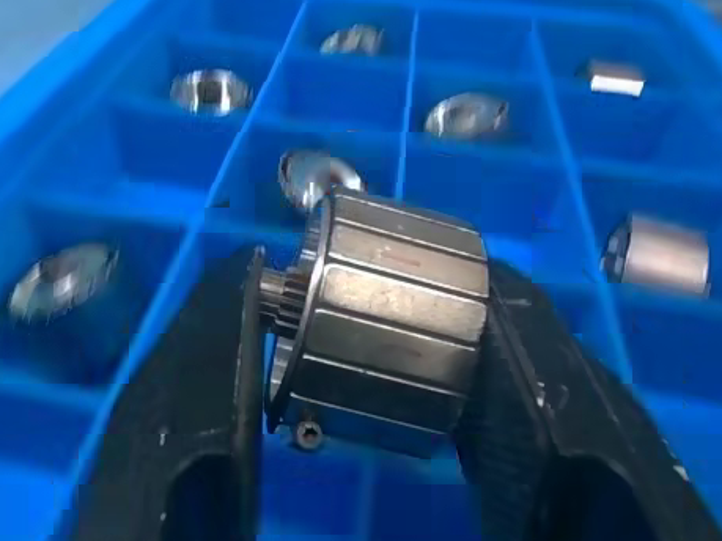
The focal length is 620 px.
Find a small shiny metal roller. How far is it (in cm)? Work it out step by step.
Location: (309, 175)
Edge pixels: (281, 189), (346, 163)
Size in pixels = √((346 − 281)² + (189 − 163)²) = 70 px
True size ≈ 2.1 cm
Depth = focal length × true size ÷ size in pixels = 620 × 2.1 ÷ 70 = 18.6 cm
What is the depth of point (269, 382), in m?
0.081
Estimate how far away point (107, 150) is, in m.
0.202
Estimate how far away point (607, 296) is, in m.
0.144
